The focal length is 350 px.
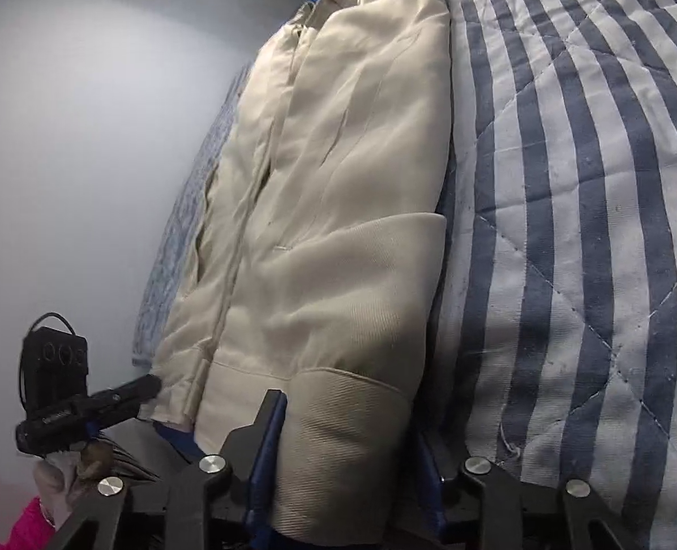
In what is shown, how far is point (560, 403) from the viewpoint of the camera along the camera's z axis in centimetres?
7.9

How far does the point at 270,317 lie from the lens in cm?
15.0

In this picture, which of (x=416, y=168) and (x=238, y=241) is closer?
(x=416, y=168)

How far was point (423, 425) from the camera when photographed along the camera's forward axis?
95mm

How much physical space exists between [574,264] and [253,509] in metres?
0.11

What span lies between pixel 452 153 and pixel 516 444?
0.383 ft

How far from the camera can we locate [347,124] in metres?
0.17

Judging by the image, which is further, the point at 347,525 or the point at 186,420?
the point at 186,420

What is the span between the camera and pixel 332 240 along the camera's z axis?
13.0 cm

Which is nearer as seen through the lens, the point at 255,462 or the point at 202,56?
the point at 255,462

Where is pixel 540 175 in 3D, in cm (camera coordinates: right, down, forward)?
(7.1, -3.6, 10.4)

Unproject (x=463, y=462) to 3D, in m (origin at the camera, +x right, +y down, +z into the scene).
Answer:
(0.032, 0.048, 0.076)

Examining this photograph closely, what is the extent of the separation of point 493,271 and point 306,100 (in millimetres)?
177

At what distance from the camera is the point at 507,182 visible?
0.11 meters

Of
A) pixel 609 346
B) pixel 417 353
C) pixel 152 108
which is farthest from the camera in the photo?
pixel 152 108

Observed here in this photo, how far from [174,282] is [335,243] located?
0.38 metres

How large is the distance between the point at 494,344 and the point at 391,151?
0.08m

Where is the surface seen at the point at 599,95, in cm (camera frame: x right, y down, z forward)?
(9.6, -6.8, 8.8)

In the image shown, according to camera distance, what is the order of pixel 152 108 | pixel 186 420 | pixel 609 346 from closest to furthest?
pixel 609 346
pixel 186 420
pixel 152 108

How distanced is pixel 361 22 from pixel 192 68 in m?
0.73

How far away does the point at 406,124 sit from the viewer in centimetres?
13.6

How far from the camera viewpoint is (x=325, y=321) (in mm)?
115

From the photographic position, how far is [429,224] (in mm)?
113
